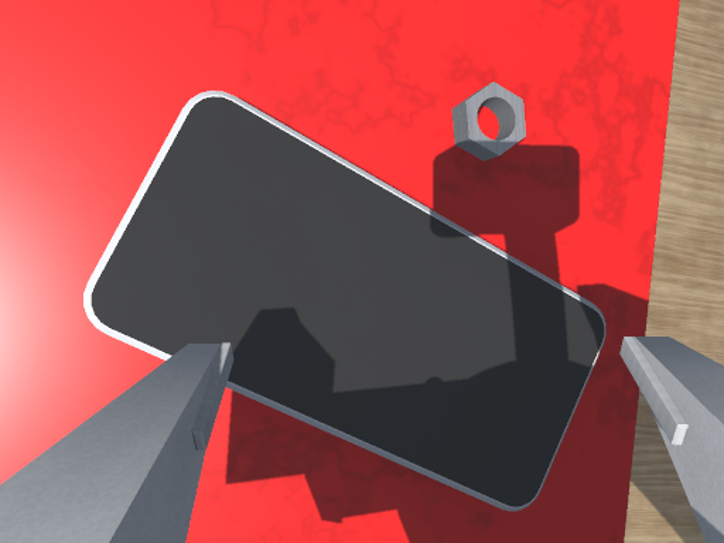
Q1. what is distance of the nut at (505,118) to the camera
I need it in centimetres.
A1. The depth is 19.1 cm.

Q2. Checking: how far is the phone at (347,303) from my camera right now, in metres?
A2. About 0.173 m from the camera.

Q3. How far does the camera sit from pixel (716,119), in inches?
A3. Around 50.9 in.

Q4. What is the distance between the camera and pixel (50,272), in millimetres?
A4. It's roughly 159 mm from the lens.

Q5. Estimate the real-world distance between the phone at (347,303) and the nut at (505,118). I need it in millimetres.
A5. Straight line: 77 mm.

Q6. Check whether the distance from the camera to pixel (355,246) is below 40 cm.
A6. yes

